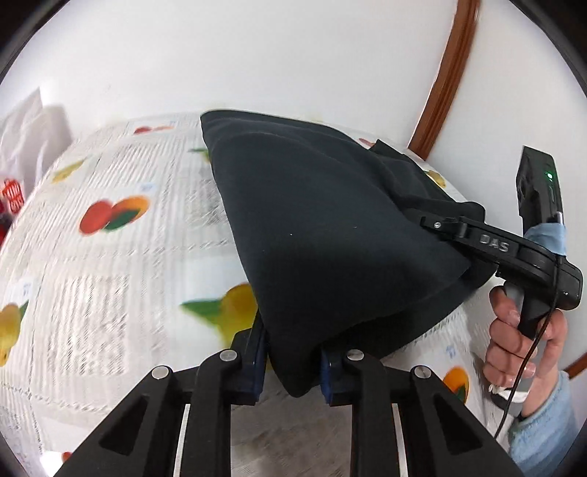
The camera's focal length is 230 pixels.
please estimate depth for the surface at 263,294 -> 101 millimeters
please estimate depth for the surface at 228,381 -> 68 millimeters
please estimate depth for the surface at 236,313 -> 139 millimeters
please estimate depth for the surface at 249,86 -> 386 millimeters
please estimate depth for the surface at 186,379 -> 68 millimeters
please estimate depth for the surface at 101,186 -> 187 millimeters
